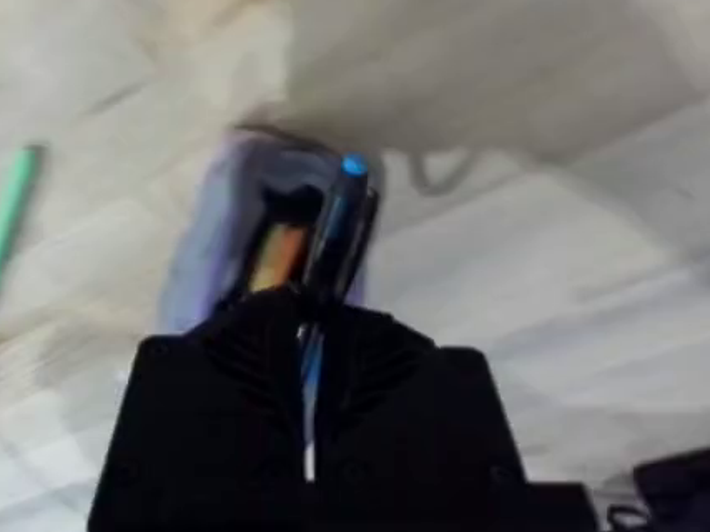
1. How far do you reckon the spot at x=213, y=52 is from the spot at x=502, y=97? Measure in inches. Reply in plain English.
Between the spot at x=213, y=52 and the spot at x=502, y=97, the distance is 5.2 inches.
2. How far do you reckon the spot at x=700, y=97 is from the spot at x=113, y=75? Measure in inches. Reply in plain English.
Between the spot at x=700, y=97 and the spot at x=113, y=75, the distance is 10.4 inches.
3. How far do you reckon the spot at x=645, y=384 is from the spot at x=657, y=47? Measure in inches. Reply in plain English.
Between the spot at x=645, y=384 and the spot at x=657, y=47, the distance is 8.5 inches.
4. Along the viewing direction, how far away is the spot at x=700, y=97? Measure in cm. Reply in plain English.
Measured from the camera, the spot at x=700, y=97 is 28.1 centimetres away.
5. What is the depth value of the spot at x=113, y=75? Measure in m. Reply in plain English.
Seen from the camera, the spot at x=113, y=75 lies at a depth of 0.275 metres.
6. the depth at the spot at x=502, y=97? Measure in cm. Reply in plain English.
The depth of the spot at x=502, y=97 is 28.1 centimetres.
